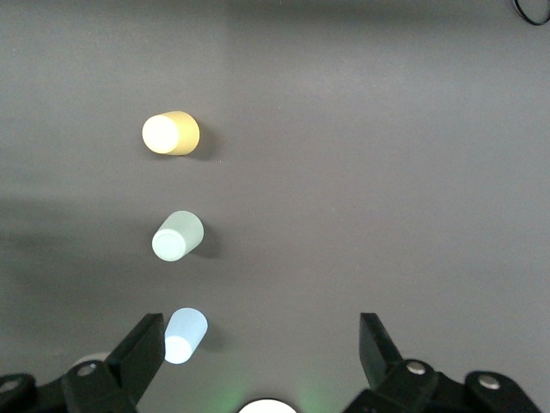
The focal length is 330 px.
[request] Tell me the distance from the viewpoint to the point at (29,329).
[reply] 0.681 metres
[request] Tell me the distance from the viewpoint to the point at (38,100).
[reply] 0.572 metres
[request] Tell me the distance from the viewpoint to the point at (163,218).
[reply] 0.619 metres
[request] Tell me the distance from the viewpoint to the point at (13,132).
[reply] 0.586 metres
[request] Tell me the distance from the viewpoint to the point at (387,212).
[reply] 0.609 metres
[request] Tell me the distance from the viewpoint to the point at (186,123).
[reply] 0.543 metres
